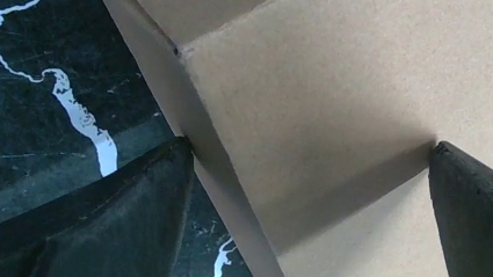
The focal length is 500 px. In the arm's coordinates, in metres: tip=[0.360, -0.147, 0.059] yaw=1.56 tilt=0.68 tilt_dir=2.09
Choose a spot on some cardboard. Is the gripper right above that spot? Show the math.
Cardboard: at (392, 1)
Going straight down, the gripper lands at: (308, 147)
Offset right in the image ≈ 0.008 m
Offset up in the image ≈ 0.051 m
Image right, in the arm's axes = (cos(yaw), sin(yaw)) = (cos(1.56), sin(1.56)) = (0.011, 1.000)
Image up, in the arm's axes = (-sin(yaw), cos(yaw)) = (-1.000, 0.011)
Move = offset right × image right + offset up × image up = 0.008 × (0.011, 1.000) + 0.051 × (-1.000, 0.011) = (-0.051, 0.009) m
New position = tip + move = (0.360, -0.147) + (-0.051, 0.009) = (0.309, -0.138) m
Length of the move = √((-0.051)² + 0.009²) = 0.052 m
Lined up (within 0.02 m)? 0.052 ≥ 0.02, so no
